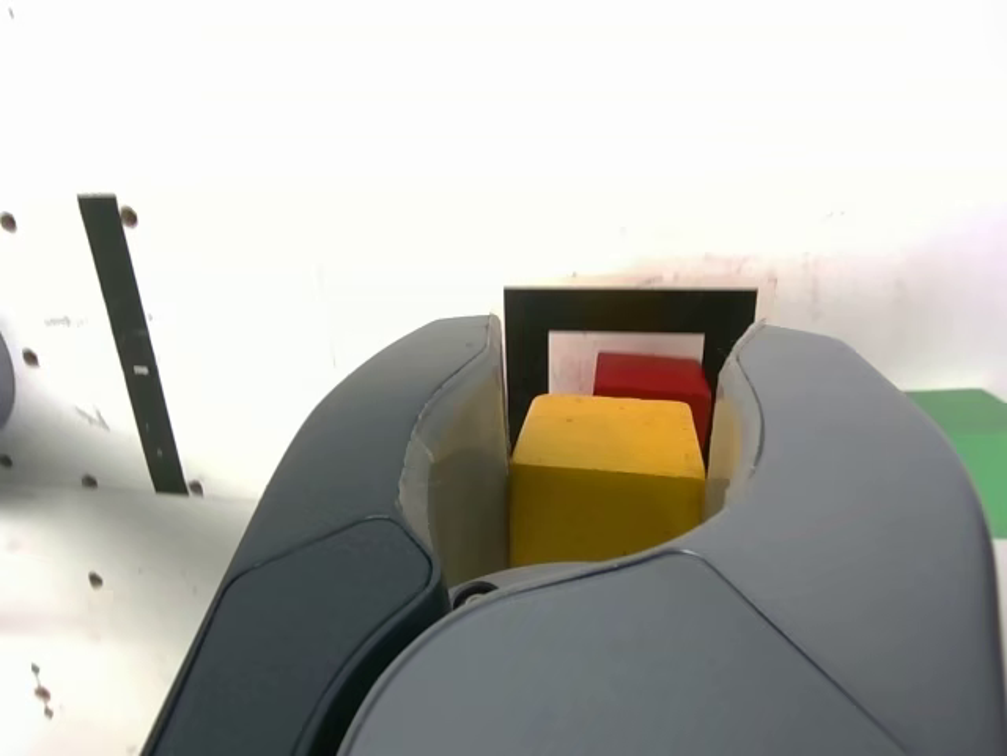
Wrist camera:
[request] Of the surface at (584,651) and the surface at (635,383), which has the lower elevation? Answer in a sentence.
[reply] Of the surface at (584,651) and the surface at (635,383), the surface at (635,383) is lower.
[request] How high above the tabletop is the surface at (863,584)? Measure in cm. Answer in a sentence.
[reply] Relative to the tabletop, the height of the surface at (863,584) is 19.0 cm.
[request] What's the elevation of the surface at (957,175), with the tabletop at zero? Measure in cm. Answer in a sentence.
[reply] The surface at (957,175) is 0.0 cm above the tabletop.
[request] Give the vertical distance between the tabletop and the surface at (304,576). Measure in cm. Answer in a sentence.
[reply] Measured up from the tabletop, the surface at (304,576) is at 19.1 cm.
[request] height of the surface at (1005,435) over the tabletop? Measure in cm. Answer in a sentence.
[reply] Relative to the tabletop, the height of the surface at (1005,435) is 3.9 cm.
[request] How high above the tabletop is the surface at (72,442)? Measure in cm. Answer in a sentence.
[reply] Measured up from the tabletop, the surface at (72,442) is at 0.0 cm.
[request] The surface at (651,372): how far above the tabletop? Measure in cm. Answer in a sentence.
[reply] Relative to the tabletop, the height of the surface at (651,372) is 1.8 cm.
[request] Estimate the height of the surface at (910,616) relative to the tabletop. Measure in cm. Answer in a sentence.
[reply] Measured up from the tabletop, the surface at (910,616) is at 19.3 cm.
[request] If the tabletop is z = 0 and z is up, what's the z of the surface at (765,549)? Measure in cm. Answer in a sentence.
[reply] The surface at (765,549) is 18.7 cm above the tabletop.
